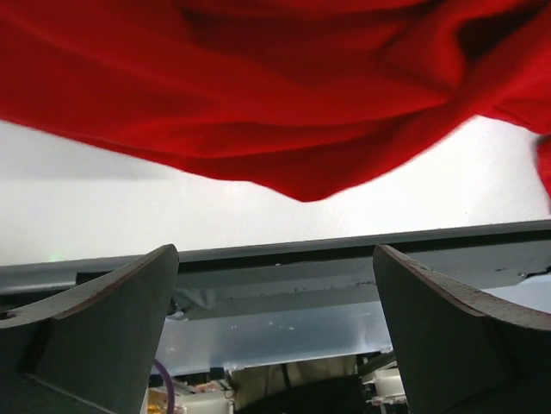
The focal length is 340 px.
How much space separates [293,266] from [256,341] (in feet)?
0.93

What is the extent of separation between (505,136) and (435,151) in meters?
0.04

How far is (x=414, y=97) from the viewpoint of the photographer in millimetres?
115

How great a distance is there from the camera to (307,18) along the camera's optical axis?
106 mm

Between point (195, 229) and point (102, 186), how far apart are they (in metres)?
0.07

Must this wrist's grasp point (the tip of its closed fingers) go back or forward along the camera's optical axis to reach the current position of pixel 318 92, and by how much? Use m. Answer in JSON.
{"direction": "back", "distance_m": 0.033}

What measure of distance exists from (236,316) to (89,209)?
240mm

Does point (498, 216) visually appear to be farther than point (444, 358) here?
Yes

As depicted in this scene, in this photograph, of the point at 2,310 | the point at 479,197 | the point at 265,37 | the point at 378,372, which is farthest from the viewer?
the point at 378,372

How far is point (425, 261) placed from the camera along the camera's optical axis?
1.029 ft

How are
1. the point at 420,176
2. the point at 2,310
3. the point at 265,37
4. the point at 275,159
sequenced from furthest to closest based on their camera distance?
the point at 2,310
the point at 420,176
the point at 275,159
the point at 265,37

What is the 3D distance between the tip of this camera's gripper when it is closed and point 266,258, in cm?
13.0

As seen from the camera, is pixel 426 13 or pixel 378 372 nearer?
pixel 426 13

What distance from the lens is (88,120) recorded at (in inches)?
4.78

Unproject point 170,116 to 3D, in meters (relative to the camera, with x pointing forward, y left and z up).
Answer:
(0.119, 0.038, 0.034)

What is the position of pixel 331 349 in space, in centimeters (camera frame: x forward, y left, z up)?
(67.4, -10.9, -27.4)

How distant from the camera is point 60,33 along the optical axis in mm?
99

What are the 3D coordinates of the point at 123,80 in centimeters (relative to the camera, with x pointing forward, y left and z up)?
(11.6, 5.3, 4.5)

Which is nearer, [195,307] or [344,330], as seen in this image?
[195,307]

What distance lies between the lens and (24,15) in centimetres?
9.5

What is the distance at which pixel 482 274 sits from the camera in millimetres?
364

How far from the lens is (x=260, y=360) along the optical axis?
67.7 centimetres

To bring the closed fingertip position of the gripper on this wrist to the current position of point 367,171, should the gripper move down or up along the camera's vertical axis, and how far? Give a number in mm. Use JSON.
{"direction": "up", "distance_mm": 34}

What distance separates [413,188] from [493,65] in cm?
10.6

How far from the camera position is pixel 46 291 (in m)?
0.28

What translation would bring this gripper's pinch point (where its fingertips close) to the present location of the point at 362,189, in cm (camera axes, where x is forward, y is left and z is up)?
(5.1, -5.2, 3.1)
